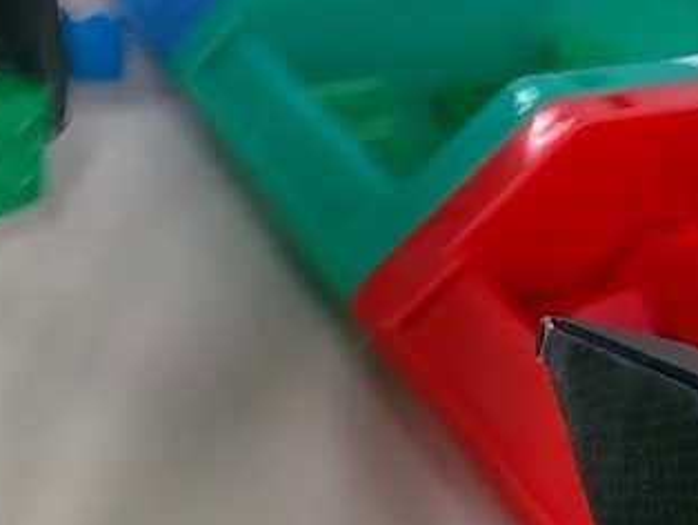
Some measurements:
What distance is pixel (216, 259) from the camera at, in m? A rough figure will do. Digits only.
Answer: 0.26
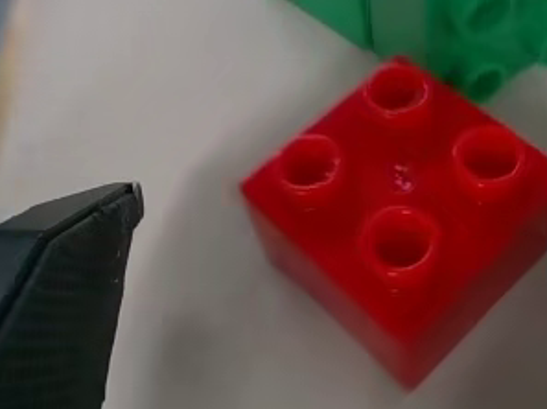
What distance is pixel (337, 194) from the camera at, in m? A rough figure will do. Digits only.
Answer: 0.09
